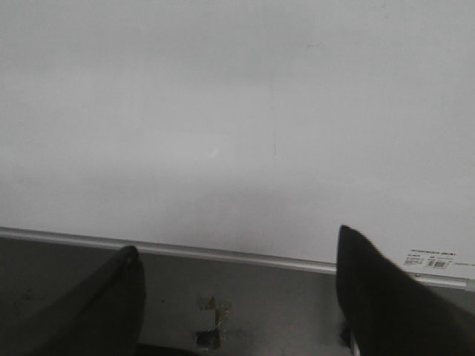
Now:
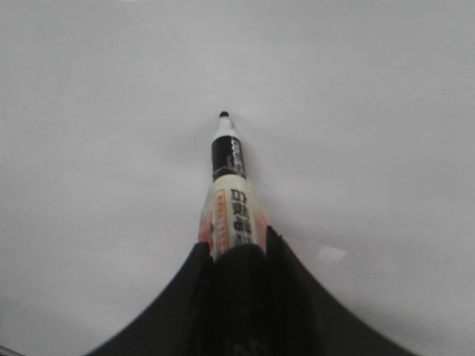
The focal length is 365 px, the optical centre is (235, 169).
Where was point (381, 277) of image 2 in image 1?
[198, 50]
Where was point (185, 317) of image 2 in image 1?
on the gripper
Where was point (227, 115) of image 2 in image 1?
out of view
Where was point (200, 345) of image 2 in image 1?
on the gripper
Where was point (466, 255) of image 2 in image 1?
[246, 18]
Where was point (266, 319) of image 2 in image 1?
on the gripper
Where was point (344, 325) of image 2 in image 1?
on the gripper
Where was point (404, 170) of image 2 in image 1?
out of view
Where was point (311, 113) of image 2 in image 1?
out of view
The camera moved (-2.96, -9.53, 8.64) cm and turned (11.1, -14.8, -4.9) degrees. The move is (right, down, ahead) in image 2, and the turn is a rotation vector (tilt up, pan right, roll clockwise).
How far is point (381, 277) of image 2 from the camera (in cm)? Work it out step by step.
In image 1: (198, 50)
Lens distortion: small
Without the rotation = (198, 50) rotated by (-11.1, 14.8, 4.9) degrees = (300, 125)
Shift in y = 125 - 277 = -152 px
Pixels from centre = 125 - 169 = -44 px
Depth = (focal length * move down - pixels from centre * move ahead) / shift = (365 * (-9.53) - (-44) * 8.64) / (-152) = (-3478.45 - (-380.16)) / (-152) = -3098.29 / (-152) = 20.4 cm
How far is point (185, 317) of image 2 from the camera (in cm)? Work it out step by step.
In image 1: it moves with the camera, so can't triangulate
Estimated depth: about 7.3 cm
